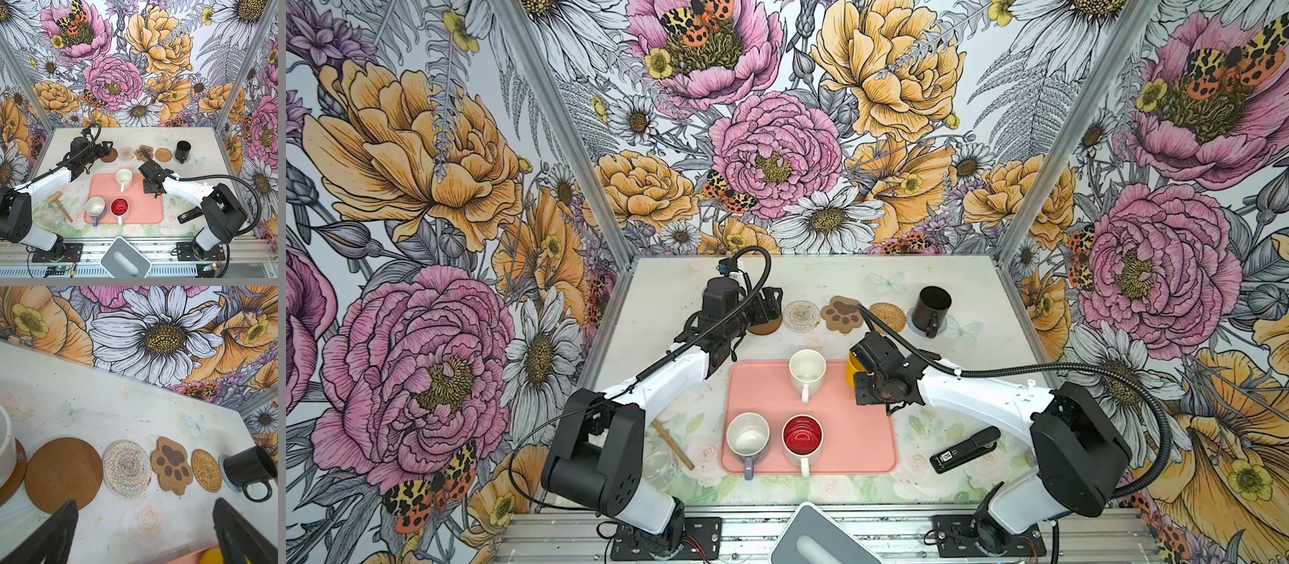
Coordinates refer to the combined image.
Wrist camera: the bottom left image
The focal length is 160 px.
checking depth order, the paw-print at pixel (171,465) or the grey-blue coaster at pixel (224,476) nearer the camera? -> paw-print
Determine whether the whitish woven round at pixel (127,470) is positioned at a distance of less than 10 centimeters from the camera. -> No.
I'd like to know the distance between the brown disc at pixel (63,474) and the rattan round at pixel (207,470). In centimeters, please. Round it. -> 34
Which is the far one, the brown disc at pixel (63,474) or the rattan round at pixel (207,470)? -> rattan round
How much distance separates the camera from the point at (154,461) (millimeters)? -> 344
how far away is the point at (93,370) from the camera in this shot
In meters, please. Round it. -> 0.40
